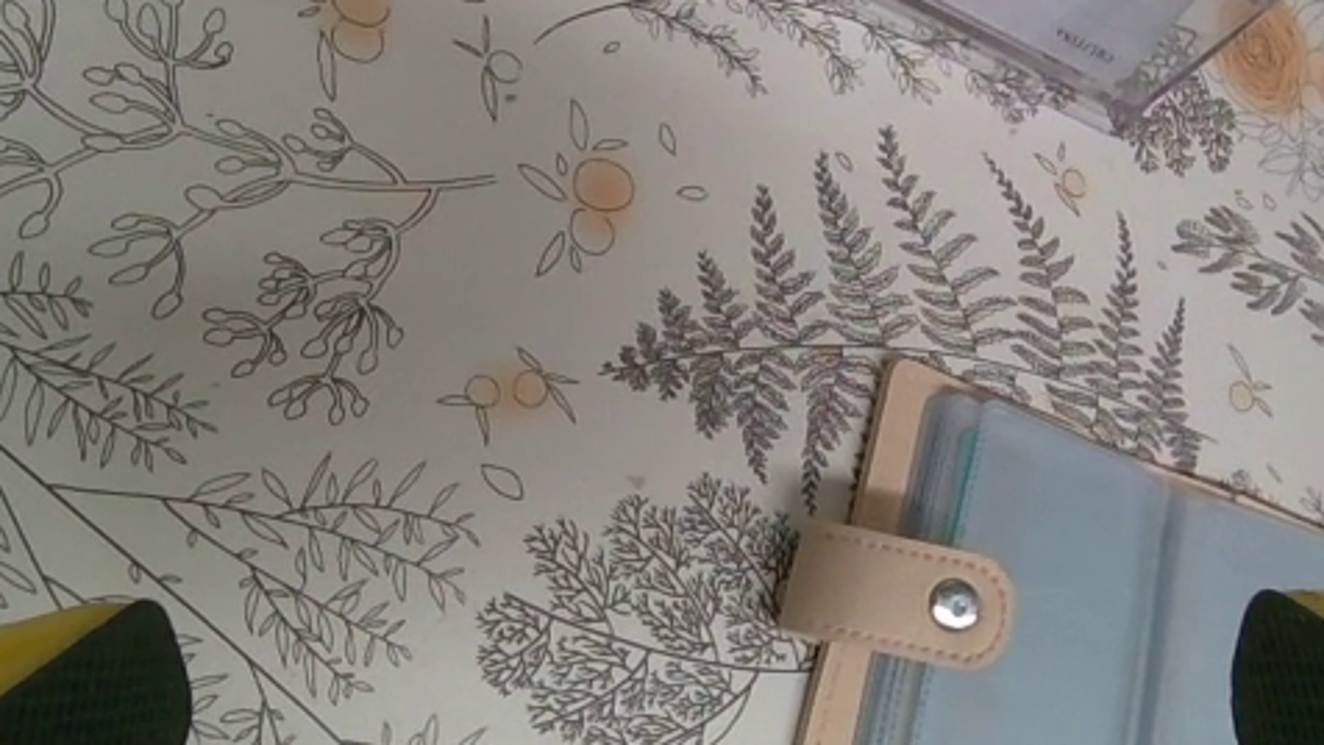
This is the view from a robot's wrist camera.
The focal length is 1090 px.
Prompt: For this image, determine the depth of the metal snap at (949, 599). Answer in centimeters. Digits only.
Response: 20.8

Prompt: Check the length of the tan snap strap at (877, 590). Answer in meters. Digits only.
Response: 0.043

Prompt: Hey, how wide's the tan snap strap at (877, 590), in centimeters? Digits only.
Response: 2.1

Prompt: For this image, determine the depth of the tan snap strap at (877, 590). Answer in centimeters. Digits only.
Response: 20.6

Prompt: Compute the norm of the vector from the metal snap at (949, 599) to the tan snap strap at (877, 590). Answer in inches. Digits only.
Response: 0.6

